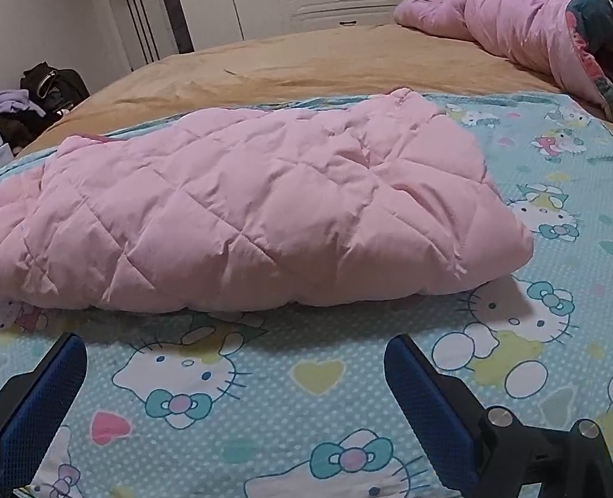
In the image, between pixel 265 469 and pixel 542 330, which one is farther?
pixel 542 330

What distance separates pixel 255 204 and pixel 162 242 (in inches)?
2.96

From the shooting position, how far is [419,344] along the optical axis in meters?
0.251

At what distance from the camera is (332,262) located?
0.249 metres

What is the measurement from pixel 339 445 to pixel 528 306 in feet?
0.589

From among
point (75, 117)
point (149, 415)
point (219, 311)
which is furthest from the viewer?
point (75, 117)

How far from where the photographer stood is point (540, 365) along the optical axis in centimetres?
21.4

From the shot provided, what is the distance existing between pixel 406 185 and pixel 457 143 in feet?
0.239

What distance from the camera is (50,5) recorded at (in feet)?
6.176

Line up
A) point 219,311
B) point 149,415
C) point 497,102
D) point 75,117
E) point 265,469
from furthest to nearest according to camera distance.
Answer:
point 75,117 > point 497,102 > point 219,311 > point 149,415 > point 265,469

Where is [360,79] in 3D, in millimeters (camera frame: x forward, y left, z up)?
(797, -139, 391)

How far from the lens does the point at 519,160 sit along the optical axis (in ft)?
1.413

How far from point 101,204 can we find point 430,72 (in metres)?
0.821

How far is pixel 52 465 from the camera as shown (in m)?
0.194

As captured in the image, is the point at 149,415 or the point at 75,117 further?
the point at 75,117

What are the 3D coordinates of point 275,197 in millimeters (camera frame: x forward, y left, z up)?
(266, 22, 37)

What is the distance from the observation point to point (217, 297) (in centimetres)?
26.5

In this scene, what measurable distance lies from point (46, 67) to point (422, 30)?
2.284m

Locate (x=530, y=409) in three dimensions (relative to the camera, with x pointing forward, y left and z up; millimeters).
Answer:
(192, -151, -103)

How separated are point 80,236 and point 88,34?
3.324 meters

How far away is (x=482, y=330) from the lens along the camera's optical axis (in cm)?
24.8

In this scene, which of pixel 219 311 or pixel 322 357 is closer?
pixel 322 357

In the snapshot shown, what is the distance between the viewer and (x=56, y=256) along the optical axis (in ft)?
0.877
